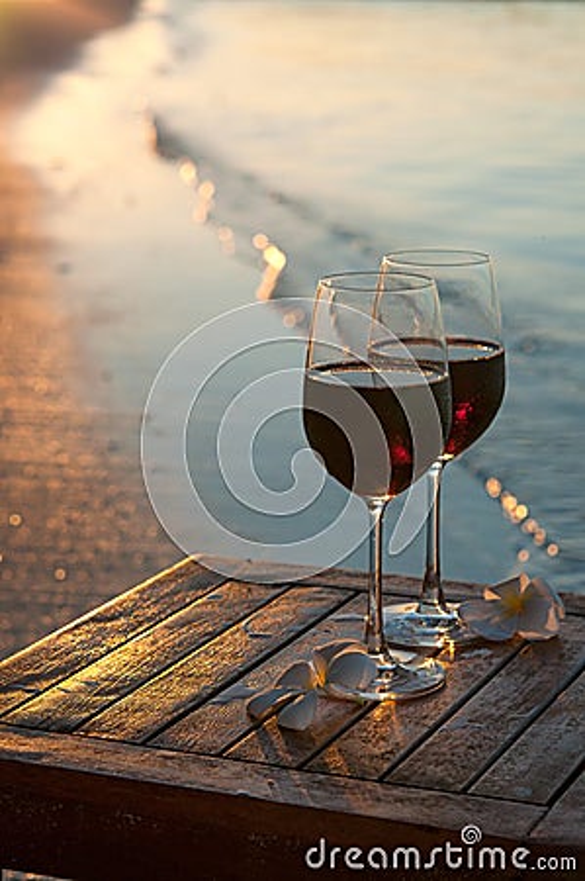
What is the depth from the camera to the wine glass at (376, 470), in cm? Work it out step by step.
Edge pixels: (374, 272), (374, 700)
Physical span across the line of sight ≈ 21.9 cm
Span in the image = 700 - 272 = 428 px
Focal length ≈ 3670 px
Distance = focal length * physical span / span in the image = 3670 * 21.9 / 428 = 187.8 cm
